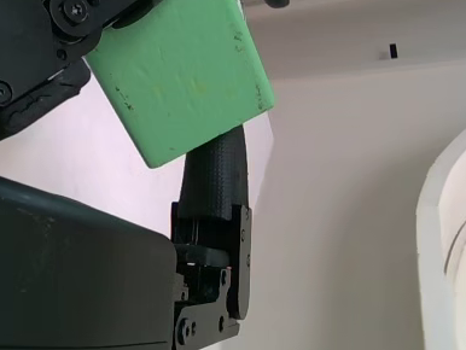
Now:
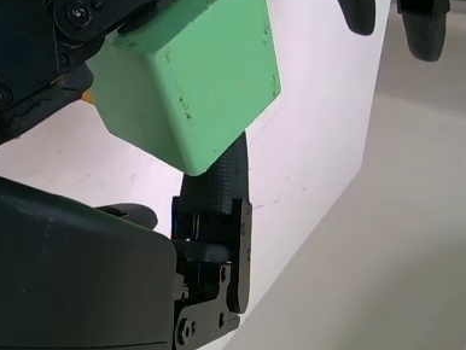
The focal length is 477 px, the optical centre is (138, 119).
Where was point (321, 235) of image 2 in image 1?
[266, 212]
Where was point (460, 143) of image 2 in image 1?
[344, 93]
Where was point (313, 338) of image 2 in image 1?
[295, 303]
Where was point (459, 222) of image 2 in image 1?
[369, 156]
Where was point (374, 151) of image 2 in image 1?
[281, 125]
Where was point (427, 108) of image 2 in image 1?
[308, 75]
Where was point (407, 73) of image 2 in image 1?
[281, 54]
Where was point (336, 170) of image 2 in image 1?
[255, 150]
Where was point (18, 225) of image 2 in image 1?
on the gripper
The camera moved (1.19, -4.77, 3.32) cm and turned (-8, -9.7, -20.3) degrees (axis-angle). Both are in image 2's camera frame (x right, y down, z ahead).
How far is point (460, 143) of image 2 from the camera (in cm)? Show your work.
In image 1: (344, 93)
Lens distortion: small
With the camera's turn undone = (344, 93) rotated by (8, 9.7, 20.3) degrees = (457, 117)
Shift in y = 117 - 143 = -26 px
Pixels from centre = 117 - 119 = -2 px
Depth = (focal length · move down - pixels from centre · move ahead) / shift = (477 · (-4.77) - (-2) · 3.32) / (-26) = (-2275.29 - (-6.64)) / (-26) = -2268.65 / (-26) = 87.3 cm
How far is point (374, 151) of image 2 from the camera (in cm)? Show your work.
In image 1: (281, 125)
Lens distortion: small
With the camera's turn undone = (281, 125) rotated by (8, 9.7, 20.3) degrees = (373, 125)
Shift in y = 125 - 151 = -26 px
Pixels from centre = 125 - 119 = 6 px
Depth = (focal length · move down - pixels from centre · move ahead) / shift = (477 · (-4.77) - 6 · 3.32) / (-26) = (-2275.29 - 19.92) / (-26) = -2295.21 / (-26) = 88.3 cm
